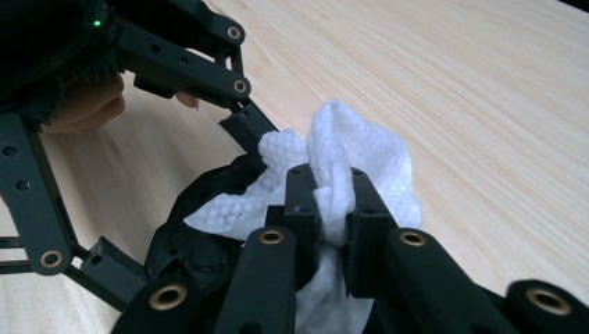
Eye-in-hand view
Operator: Tell me the distance from the camera to the point at [214, 212]. Report lengths in inches. Format: JSON
Robot: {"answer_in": 4.0}
Operator: What is the depth value of the crumpled soft cloth wipe seen at [361, 160]? Report lengths in inches. Format: JSON
Robot: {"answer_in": 4.3}
Operator: What depth would a depth sensor at the camera report for the point at [563, 106]? Report lengths in inches. Format: JSON
Robot: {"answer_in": 9.2}
Operator: Does the point at [371, 22] or the point at [45, 290] sit farther from the camera? Format: JSON
Robot: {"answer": "point at [371, 22]"}
Operator: dist the point at [286, 258] to the crumpled soft cloth wipe seen at [361, 160]? Report lengths in inches. Format: JSON
Robot: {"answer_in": 2.3}
Operator: The point at [286, 258] or the point at [507, 66]: which one is farther away from the camera? Format: JSON
Robot: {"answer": "point at [507, 66]"}
Operator: What's the camera depth reading for the point at [422, 319]? Report lengths in inches. Format: JSON
Robot: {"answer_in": 2.0}
Operator: Please give distance of the point at [371, 22] from the point at [214, 212]. Report lengths in inches. Format: JSON
Robot: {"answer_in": 10.5}
